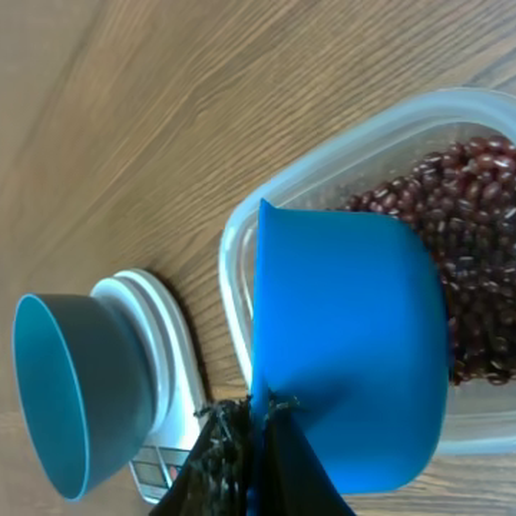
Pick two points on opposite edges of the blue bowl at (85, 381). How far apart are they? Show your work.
True size ≈ 14.1 cm
Edge pixels: (60, 294), (109, 475)
Size in the image = √((109 − 60)² + (475 − 294)²) = 188 px
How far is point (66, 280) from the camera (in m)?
0.598
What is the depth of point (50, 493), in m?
0.763
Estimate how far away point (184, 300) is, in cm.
39.6
